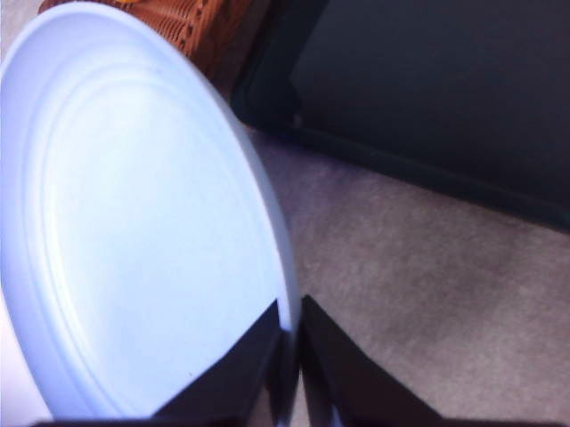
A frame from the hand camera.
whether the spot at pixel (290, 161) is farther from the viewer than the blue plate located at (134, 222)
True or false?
true
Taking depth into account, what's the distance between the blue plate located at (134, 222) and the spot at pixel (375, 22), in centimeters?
20.8 centimeters
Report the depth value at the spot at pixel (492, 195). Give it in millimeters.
219 millimeters
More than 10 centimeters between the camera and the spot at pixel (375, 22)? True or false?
true
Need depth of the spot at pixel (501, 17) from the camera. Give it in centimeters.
23.6 centimeters
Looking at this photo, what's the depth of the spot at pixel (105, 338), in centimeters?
18.6 centimeters
